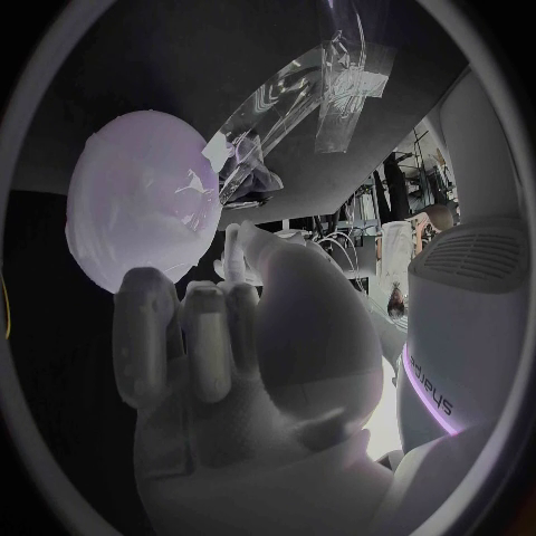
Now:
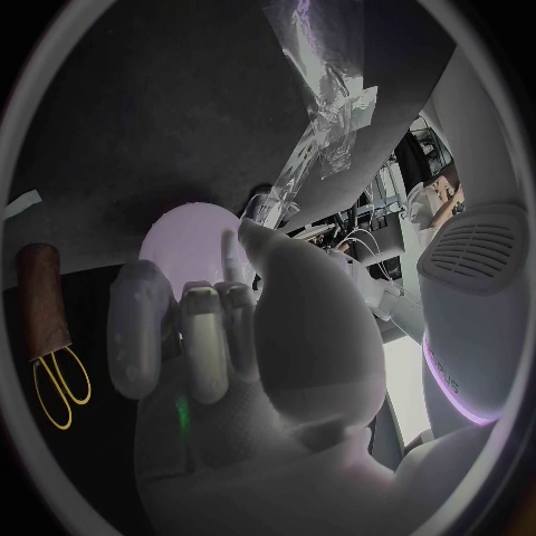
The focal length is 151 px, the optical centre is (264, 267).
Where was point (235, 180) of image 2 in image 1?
[214, 102]
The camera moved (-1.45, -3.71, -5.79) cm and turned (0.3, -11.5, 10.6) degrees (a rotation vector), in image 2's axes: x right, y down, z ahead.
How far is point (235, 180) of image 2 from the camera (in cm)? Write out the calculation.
In image 1: (214, 102)
Lens distortion: too large to triangulate
Depth by eye ≈ 19.0 cm
